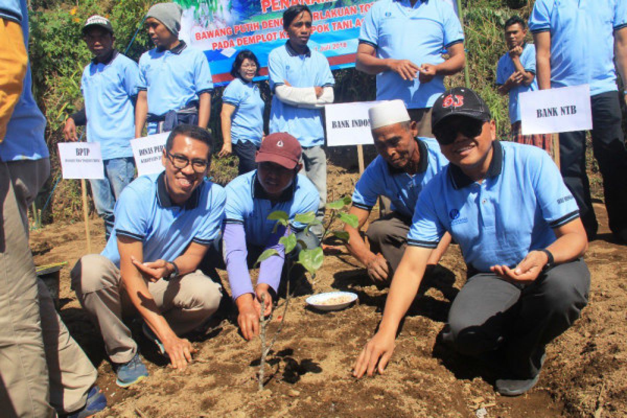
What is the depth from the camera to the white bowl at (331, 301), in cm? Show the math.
Edge pixels: (306, 303), (358, 298)
Actual span across the line of sight ≈ 32.5 cm
Span in pixels = √((358 - 306)² + (303 - 298)²) = 52 px
Focal length ≈ 520 px
Distance = focal length × actual span / span in pixels = 520 × 32.5 / 52 = 325.0 cm
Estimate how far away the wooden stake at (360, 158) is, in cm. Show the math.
Edge pixels: (359, 145), (361, 174)
Actual span across the line of sight ≈ 26.4 cm
Span in pixels = √((361 - 359)² + (174 - 145)²) = 29 px
Distance = focal length × actual span / span in pixels = 520 × 26.4 / 29 = 473.4 cm
